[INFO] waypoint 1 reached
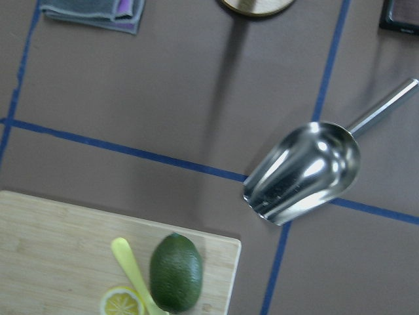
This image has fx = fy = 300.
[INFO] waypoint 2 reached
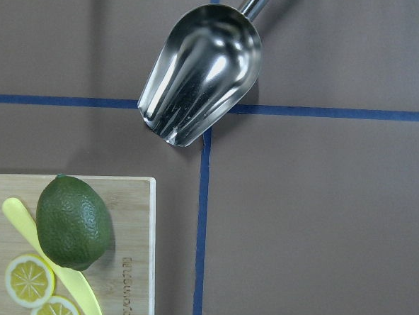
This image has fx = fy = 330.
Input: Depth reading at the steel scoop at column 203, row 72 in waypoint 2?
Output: 33.8 cm
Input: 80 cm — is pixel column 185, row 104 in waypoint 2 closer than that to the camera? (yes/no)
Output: yes
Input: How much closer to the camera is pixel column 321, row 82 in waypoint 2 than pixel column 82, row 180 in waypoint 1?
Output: 5.7 cm
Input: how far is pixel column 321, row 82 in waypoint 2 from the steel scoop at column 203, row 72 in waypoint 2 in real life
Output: 12.7 cm
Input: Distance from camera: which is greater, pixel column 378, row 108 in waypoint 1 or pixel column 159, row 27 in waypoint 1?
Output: pixel column 159, row 27 in waypoint 1
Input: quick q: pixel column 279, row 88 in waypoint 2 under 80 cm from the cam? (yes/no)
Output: yes
